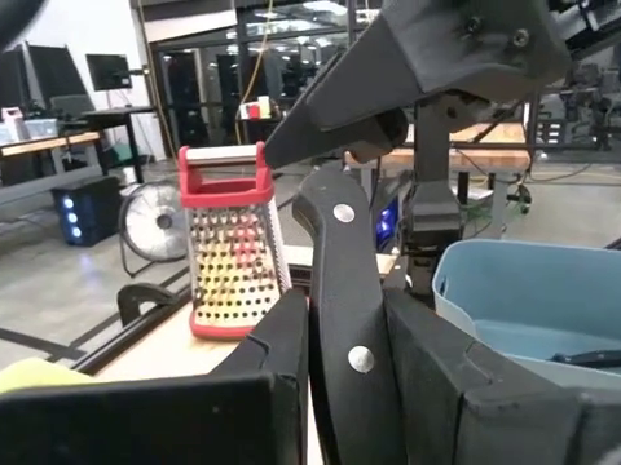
Please tell me the depth of the spot at 35,58 as seen from the camera. [cm] Digits only. -> 370
Say which is nearer to the lens: the spot at 456,268 or the spot at 500,136. -> spot at 456,268
I'd like the distance from the camera to the spot at 57,124. [cm] Digits only. -> 344
So how far away from us is the spot at 462,224 in this picture, in cm? Digits only. -> 57
